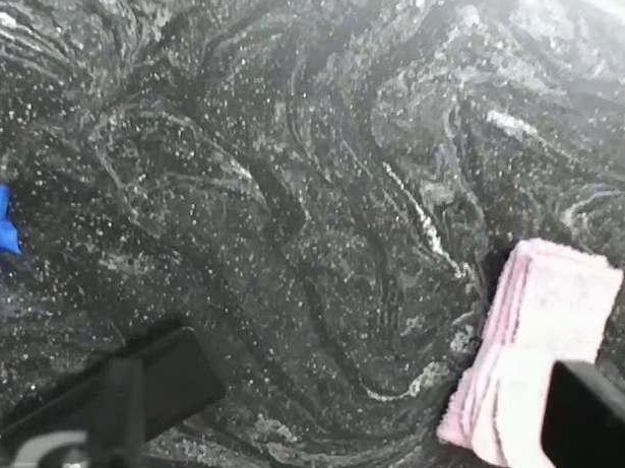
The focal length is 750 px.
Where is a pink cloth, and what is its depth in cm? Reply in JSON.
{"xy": [559, 283], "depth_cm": 45.0}
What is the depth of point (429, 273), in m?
0.464
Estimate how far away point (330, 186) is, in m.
0.444
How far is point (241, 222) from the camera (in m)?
0.438
